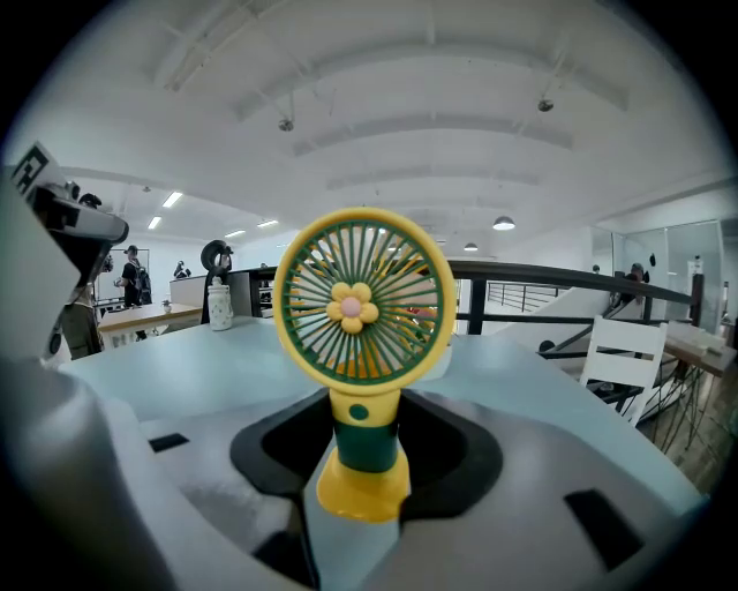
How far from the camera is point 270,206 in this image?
297.1cm

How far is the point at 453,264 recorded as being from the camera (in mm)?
665

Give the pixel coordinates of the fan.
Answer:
(360,312)

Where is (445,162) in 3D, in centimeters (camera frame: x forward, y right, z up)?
(302.2, 168.7, 302.7)

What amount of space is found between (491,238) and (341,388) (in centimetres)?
693.5

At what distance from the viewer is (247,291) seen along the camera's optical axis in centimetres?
91.6

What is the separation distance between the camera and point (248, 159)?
2206mm

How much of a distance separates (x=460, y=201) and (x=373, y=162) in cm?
276.9

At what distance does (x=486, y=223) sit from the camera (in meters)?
4.85

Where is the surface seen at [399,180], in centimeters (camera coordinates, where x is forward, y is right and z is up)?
(374.7, 76.6, 295.4)

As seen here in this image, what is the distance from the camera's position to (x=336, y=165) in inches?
126.68

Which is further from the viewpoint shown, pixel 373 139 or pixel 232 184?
pixel 373 139

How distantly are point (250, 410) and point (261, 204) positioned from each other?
3.75 metres

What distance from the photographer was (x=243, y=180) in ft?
7.45

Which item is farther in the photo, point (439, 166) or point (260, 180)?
point (439, 166)

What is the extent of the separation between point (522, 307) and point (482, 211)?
310.7 cm

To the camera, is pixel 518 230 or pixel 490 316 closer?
pixel 490 316

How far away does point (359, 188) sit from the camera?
4.09m
